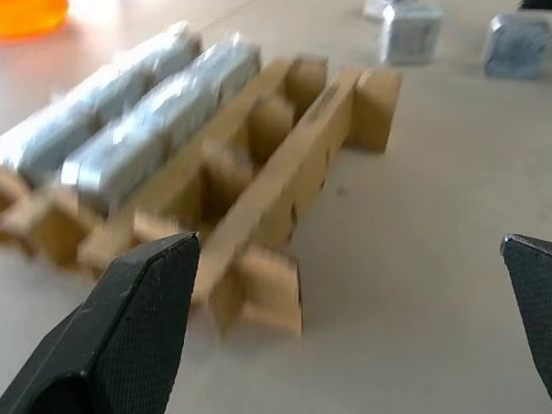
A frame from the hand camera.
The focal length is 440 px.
**Camera-to-pixel 525,34 range in centimetres? Tell me briefly.**
The estimated depth of pixel 525,34 from the camera is 30.4 cm.

**Report the depth value at pixel 41,121. (in centimetres) Tell me briefly.**
The range from the camera to pixel 41,121 is 22.0 cm.

**What's the distance from my viewpoint to pixel 290,94 in centimetres? Tell me briefly.**
The depth of pixel 290,94 is 26.8 cm.

